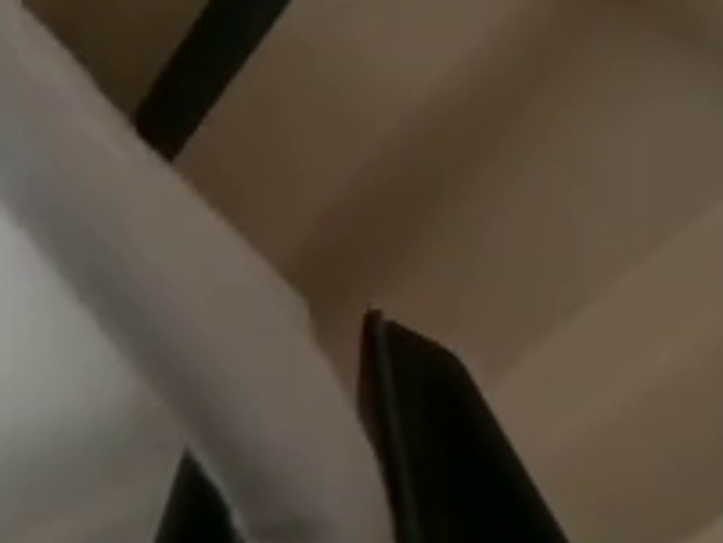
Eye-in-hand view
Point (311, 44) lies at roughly 58.5 cm from the camera.
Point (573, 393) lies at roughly 64.6 cm from the camera.
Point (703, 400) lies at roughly 63.2 cm from the camera.
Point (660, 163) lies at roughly 56.6 cm from the camera.
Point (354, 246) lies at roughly 64.6 cm from the camera.
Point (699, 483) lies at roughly 66.2 cm from the camera.
